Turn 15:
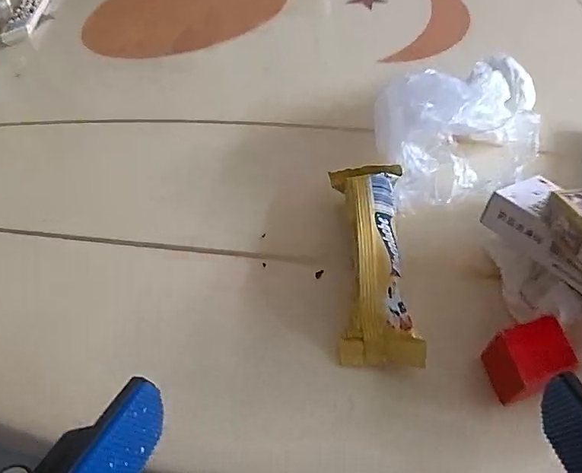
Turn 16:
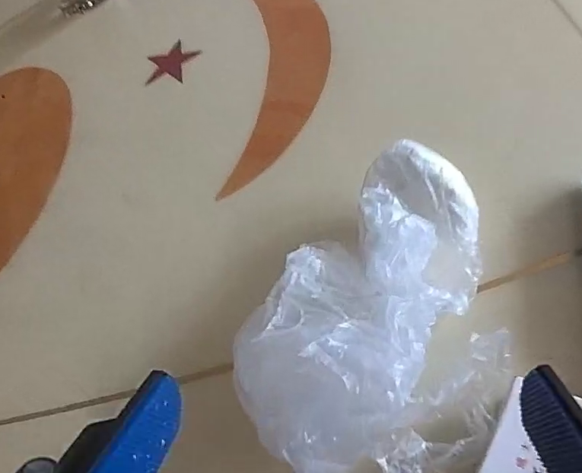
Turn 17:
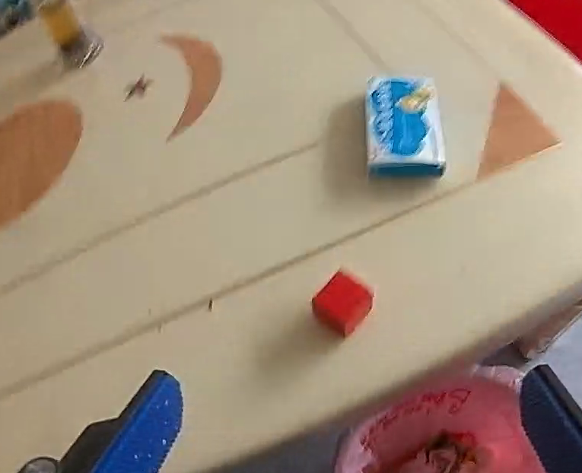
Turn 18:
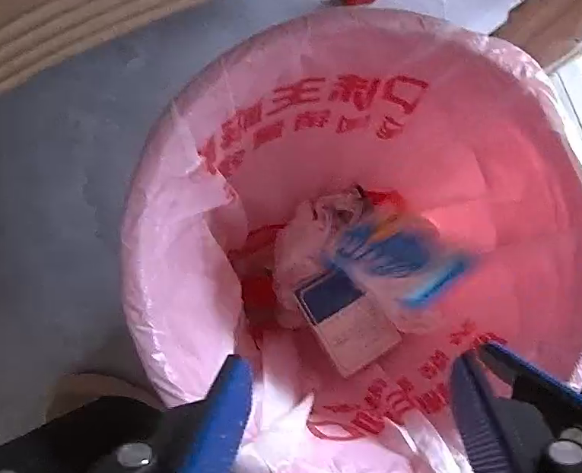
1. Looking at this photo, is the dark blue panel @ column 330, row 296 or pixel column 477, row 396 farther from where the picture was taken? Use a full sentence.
Between the dark blue panel @ column 330, row 296 and pixel column 477, row 396, the more distant from the lens is the dark blue panel @ column 330, row 296.
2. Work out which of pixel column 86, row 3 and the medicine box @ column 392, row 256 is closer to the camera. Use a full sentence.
When pixel column 86, row 3 and the medicine box @ column 392, row 256 are compared by distance to the camera, the closer is pixel column 86, row 3.
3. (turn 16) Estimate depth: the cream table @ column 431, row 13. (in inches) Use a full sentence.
The cream table @ column 431, row 13 lies at roughly 9.7 inches from the camera.
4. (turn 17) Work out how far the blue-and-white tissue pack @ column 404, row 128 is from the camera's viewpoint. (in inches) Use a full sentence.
The distance from the camera to the blue-and-white tissue pack @ column 404, row 128 is 14.7 inches.
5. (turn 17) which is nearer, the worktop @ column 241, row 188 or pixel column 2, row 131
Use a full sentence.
Of the two, the worktop @ column 241, row 188 and pixel column 2, row 131, the one nearest the camera is the worktop @ column 241, row 188.
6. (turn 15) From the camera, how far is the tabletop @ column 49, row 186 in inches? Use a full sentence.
The range from the camera to the tabletop @ column 49, row 186 is 11.3 inches.
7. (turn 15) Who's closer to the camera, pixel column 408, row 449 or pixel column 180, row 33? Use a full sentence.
Comparing how far pixel column 408, row 449 and pixel column 180, row 33 are from the camera, the nearer is pixel column 408, row 449.
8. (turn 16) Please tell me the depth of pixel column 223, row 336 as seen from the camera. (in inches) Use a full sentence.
As far as I can tell, pixel column 223, row 336 is 7.9 inches from the camera.
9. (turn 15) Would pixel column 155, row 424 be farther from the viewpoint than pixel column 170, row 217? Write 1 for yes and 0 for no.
0
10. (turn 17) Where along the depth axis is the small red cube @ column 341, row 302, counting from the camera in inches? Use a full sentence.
The camera depth at the small red cube @ column 341, row 302 is 11.6 inches.
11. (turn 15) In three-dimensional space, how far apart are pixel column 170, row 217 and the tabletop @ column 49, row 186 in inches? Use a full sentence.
The distance from pixel column 170, row 217 to the tabletop @ column 49, row 186 is 4.0 inches.
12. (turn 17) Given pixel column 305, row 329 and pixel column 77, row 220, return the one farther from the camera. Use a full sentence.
Of the two, pixel column 305, row 329 and pixel column 77, row 220, the farther is pixel column 77, row 220.
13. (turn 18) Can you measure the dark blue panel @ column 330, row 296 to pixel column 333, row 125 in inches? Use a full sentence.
In the real scene, the dark blue panel @ column 330, row 296 and pixel column 333, row 125 are separated by 5.4 inches, point to point.
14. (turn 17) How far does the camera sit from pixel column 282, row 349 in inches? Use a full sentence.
The z-distance from the camera to pixel column 282, row 349 is 12.4 inches.
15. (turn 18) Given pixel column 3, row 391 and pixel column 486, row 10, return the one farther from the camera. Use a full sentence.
Between pixel column 486, row 10 and pixel column 3, row 391, the one that lies farther from the camera is pixel column 486, row 10.
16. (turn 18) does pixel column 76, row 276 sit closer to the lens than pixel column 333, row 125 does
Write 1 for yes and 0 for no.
0
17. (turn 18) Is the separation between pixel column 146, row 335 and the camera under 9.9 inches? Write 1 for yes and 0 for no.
1
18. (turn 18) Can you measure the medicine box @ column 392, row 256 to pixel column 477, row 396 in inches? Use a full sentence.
The medicine box @ column 392, row 256 and pixel column 477, row 396 are 11.1 inches apart.
